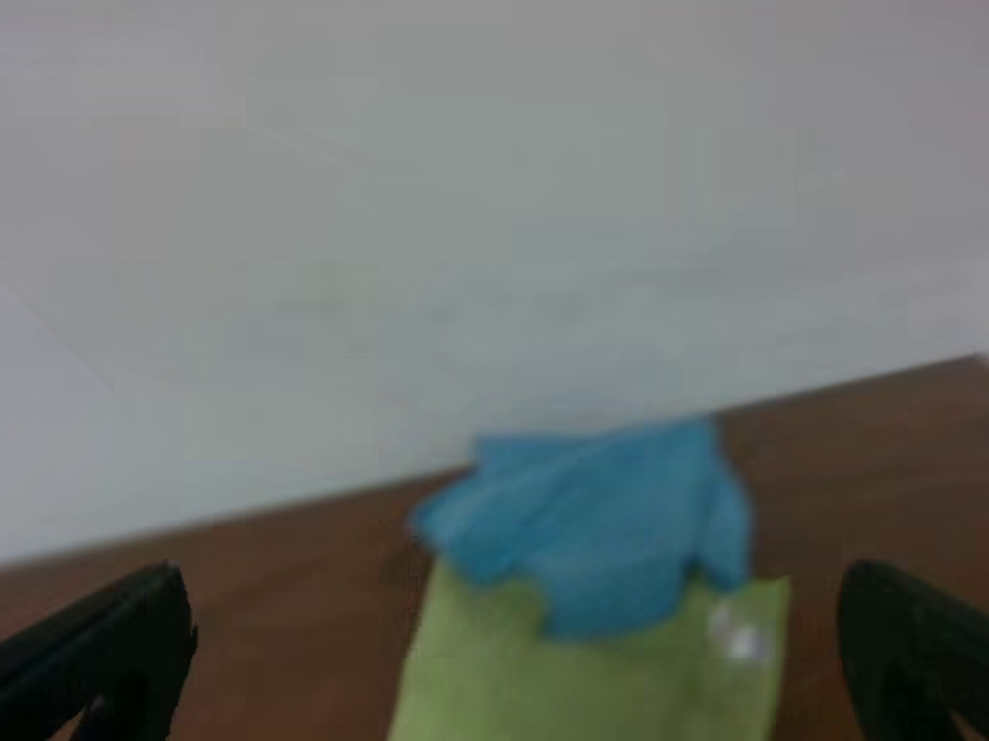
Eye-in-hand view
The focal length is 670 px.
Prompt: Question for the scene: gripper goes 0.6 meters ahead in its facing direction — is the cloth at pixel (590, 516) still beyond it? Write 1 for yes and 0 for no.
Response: 0

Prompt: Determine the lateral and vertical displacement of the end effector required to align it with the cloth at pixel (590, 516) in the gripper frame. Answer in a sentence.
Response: To line the gripper up with the cloth at pixel (590, 516) in its own frame, it should move 51 millimeters to the right and 186 millimeters down.

